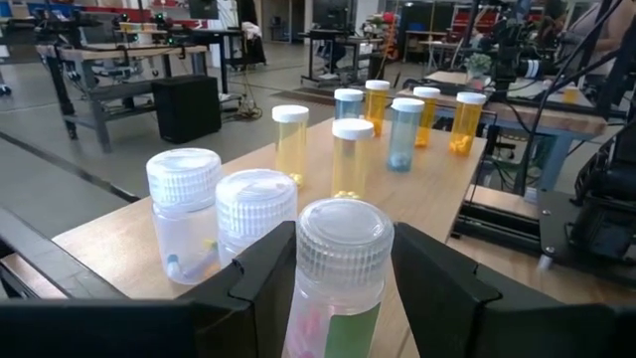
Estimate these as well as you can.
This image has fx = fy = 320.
Suppose the picture is drawn on a screen starting at its bottom row. Which shows up first, the cap at (345, 233) or the blue bottle at (407, 107)?
Answer: the cap
Should the photographer's focus distance for the cap at (345, 233) be set nearer or farther compared with that for the blue bottle at (407, 107)?
Answer: nearer
Suppose the cap at (345, 233) and the blue bottle at (407, 107) were aligned directly in front of the lens, one behind the other. Which would hide the other, the cap at (345, 233) or the blue bottle at (407, 107)?
Answer: the cap
